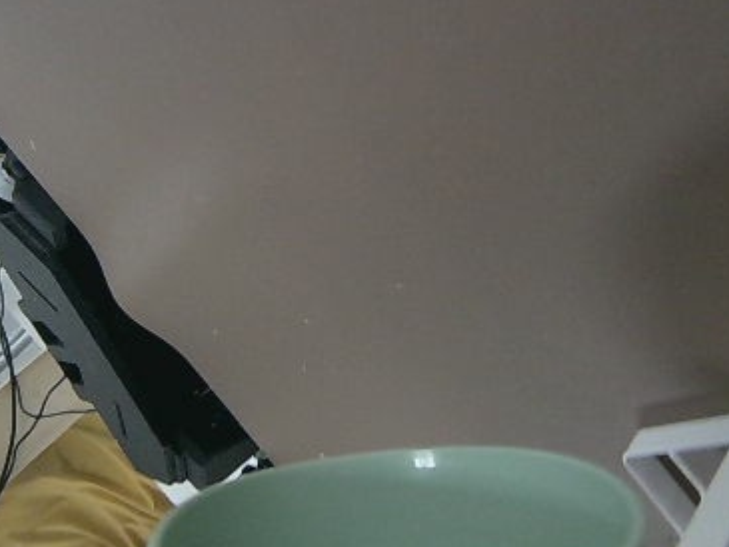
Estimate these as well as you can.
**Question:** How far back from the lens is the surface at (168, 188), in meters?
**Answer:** Roughly 0.508 meters.

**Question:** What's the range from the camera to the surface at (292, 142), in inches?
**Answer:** The depth is 16.0 inches.

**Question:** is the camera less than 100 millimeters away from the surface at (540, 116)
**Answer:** nope

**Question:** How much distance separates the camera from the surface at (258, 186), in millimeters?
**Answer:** About 448 millimeters from the camera.

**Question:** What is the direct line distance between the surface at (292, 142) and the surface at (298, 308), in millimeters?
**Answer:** My estimate is 122 millimeters.

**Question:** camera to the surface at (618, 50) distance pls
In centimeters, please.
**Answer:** The depth is 27.4 centimeters.

